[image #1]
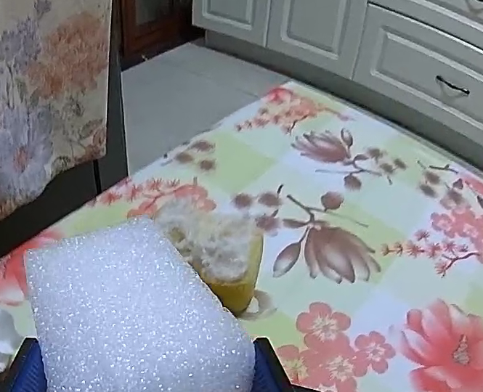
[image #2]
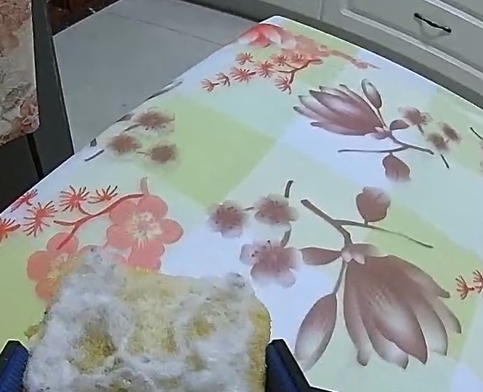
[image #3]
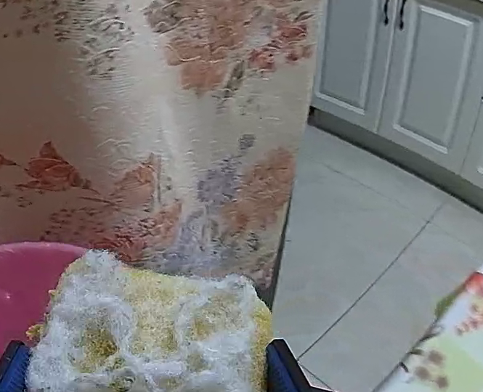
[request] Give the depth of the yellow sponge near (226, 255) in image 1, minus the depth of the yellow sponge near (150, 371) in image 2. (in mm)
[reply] 132
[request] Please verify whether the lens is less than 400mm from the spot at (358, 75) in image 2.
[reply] Yes
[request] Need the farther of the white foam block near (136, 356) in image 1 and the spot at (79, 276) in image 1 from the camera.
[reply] spot at (79, 276) in image 1
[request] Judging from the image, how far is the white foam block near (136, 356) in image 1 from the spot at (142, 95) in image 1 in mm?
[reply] 1608
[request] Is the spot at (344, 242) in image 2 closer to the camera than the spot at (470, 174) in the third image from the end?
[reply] Yes
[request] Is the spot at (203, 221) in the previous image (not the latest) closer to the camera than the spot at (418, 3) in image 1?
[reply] Yes
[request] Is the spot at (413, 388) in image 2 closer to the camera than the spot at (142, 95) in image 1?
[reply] Yes
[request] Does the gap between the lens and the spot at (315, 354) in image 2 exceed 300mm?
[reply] No
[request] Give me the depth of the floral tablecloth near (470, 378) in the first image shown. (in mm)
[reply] 225
